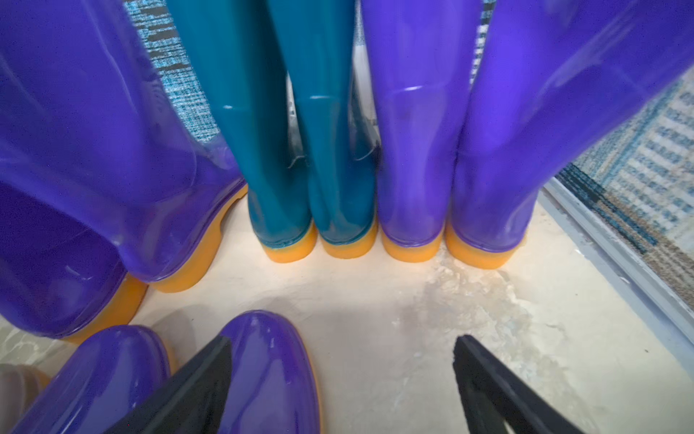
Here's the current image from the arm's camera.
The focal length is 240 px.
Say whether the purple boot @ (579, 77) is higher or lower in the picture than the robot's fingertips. higher
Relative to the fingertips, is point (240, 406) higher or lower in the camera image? lower
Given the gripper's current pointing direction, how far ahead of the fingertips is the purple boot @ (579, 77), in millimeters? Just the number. 65
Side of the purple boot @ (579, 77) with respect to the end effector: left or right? right
